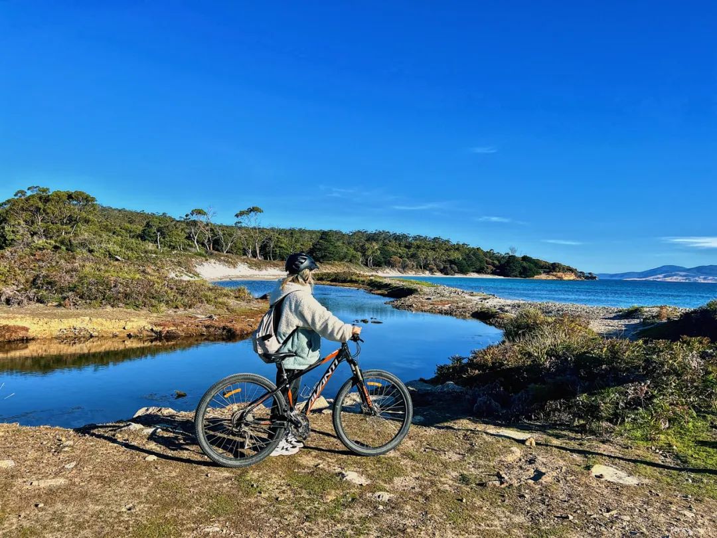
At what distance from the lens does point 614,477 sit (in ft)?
15.3

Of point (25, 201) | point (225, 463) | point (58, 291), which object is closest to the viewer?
point (225, 463)

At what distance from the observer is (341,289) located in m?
58.8

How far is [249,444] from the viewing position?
4789mm

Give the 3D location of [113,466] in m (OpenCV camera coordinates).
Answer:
(-2.40, 1.94, 4.38)

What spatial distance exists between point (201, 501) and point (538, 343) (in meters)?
8.31

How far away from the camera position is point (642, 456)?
530 cm

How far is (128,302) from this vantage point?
22.1 m

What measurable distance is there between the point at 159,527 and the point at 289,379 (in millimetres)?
1783

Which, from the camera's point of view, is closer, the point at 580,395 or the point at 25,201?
the point at 580,395

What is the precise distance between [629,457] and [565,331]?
8543mm

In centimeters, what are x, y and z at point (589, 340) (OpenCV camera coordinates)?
(455, 141, 880)

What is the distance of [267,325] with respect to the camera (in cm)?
470

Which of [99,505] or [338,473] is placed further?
[338,473]

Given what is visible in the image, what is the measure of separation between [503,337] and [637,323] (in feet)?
32.0

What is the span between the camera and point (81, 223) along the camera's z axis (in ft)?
178

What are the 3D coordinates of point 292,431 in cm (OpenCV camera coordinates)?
(-71, 175, 480)

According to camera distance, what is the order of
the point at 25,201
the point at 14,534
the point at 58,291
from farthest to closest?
the point at 25,201 > the point at 58,291 > the point at 14,534

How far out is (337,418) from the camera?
489 centimetres

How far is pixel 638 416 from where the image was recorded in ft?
19.8

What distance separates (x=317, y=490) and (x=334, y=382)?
23.4 feet

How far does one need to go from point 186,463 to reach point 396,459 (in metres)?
2.18
